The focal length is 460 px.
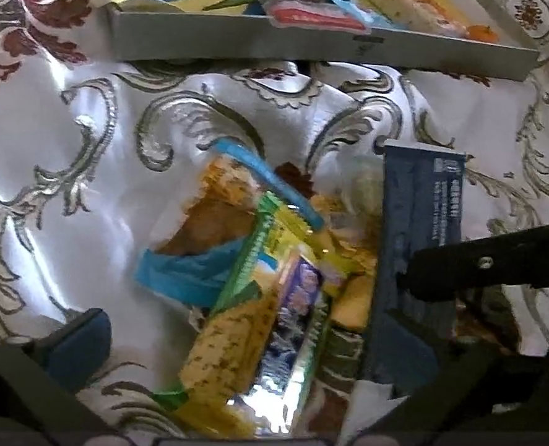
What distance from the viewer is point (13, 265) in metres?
0.155

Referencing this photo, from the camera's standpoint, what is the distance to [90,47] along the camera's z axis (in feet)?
0.849

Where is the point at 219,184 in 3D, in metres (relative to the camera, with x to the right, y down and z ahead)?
(-0.027, -0.019, 0.222)

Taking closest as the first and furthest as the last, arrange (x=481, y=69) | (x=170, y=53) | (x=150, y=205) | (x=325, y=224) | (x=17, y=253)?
(x=17, y=253) → (x=150, y=205) → (x=325, y=224) → (x=170, y=53) → (x=481, y=69)

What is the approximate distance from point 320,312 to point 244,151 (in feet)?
0.311

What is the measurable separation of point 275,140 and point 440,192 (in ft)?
0.300

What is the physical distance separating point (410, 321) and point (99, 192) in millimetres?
159

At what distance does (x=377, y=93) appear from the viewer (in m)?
0.261

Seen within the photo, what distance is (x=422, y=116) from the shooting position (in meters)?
0.288

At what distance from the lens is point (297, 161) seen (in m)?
0.249

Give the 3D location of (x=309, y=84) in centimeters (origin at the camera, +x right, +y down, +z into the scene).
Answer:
(2.0, -7.7, 24.8)

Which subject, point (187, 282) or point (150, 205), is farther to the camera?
point (150, 205)

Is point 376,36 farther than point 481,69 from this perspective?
No

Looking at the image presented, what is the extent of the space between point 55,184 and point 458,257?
181 mm

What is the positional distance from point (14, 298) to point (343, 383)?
0.446 ft

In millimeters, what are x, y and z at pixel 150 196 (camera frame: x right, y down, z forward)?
(-61, -13, 220)

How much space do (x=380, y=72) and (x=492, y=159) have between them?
0.387ft

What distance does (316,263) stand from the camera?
8.04 inches

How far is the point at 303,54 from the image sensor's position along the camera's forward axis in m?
0.291

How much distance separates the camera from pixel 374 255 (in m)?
0.236

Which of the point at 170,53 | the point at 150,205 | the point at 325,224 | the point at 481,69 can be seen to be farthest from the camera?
the point at 481,69

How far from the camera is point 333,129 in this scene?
0.250 meters

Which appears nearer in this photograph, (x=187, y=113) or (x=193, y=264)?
(x=193, y=264)
